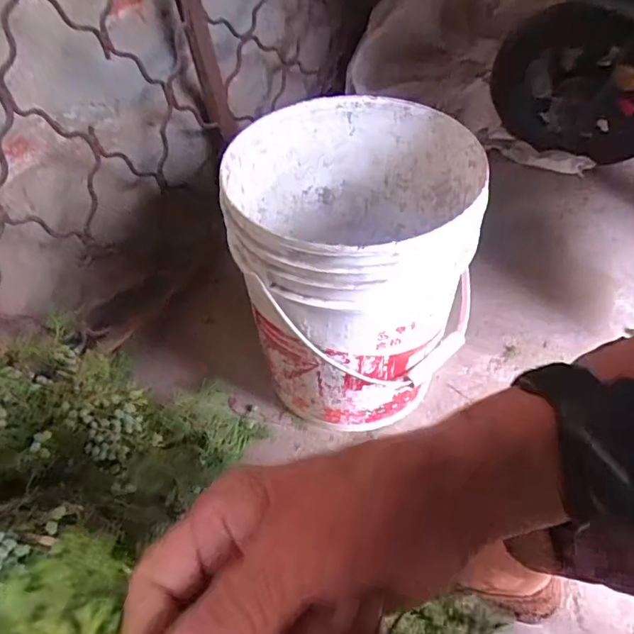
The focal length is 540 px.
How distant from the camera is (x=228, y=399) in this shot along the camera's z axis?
799 millimetres

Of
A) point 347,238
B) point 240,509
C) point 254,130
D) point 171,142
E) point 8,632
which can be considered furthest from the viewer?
point 171,142

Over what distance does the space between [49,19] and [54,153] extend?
0.570ft

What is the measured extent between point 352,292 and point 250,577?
390mm

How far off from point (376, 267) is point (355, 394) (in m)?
0.23

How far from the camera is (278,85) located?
0.96 m

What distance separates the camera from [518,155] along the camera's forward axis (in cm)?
102.3

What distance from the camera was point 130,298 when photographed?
889 millimetres

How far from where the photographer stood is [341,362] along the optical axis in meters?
0.62

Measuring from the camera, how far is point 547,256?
940mm

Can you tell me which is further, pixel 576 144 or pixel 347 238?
pixel 576 144

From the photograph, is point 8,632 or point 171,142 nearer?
point 8,632

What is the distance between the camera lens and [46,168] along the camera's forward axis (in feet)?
2.59

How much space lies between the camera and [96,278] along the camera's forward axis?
860 millimetres

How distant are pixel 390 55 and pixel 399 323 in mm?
700

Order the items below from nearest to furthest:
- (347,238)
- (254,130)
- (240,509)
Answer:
(240,509) → (254,130) → (347,238)

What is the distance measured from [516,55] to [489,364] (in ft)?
1.84

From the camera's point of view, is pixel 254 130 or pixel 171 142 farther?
pixel 171 142

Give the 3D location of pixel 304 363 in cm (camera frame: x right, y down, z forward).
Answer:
(-1.5, 5.6, 65.0)

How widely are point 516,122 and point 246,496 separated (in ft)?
3.22

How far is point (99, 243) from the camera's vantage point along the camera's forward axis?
0.83 meters

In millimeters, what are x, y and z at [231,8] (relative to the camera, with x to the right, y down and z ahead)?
(-142, -512, 902)

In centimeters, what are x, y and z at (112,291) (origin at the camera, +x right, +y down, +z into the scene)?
(-33.0, -4.2, 87.4)
